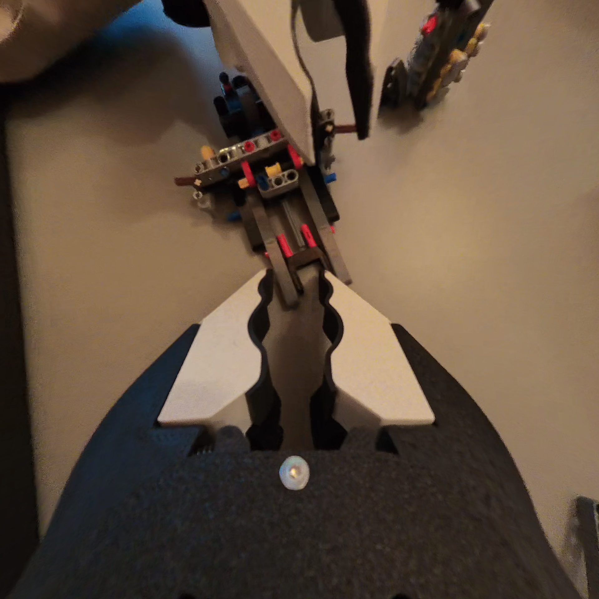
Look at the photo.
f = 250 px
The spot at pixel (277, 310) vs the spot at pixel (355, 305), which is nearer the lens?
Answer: spot at pixel (355, 305)
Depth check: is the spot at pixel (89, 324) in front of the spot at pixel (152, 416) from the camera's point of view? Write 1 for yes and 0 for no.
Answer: 0
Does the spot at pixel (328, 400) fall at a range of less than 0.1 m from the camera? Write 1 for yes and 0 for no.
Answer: 1
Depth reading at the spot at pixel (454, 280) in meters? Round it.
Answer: 0.16
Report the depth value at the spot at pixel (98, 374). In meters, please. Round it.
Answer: 0.15
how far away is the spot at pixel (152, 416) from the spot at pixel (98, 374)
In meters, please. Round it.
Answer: 0.12
